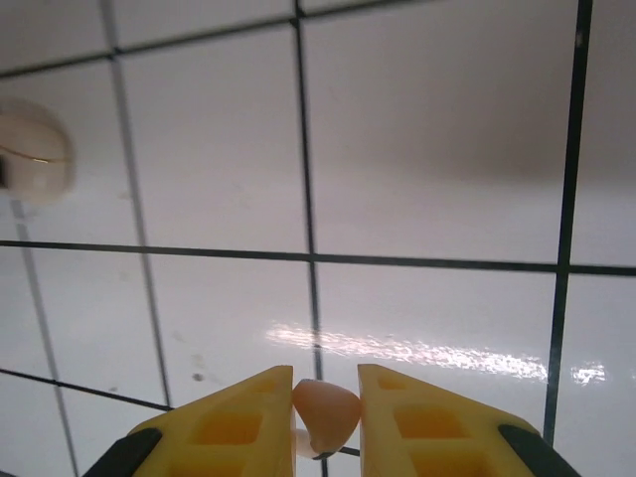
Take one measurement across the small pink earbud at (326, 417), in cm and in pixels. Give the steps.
Actual size ≈ 1.6 cm
Edges: (325, 456), (327, 383)
Apparent size = sqrt((327 - 325)^2 + (456 - 383)^2) = 73 px
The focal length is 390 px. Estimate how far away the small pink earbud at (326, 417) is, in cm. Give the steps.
Distance from the camera = focal length * actual size / apparent size = 390 * 1.6 / 73 = 8.5 cm
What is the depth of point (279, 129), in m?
0.171
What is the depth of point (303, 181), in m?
0.172
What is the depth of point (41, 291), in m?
0.256
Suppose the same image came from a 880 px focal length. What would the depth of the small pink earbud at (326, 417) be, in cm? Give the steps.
Distance from the camera = focal length * actual size / apparent size = 880 * 1.6 / 73 = 19.3 cm
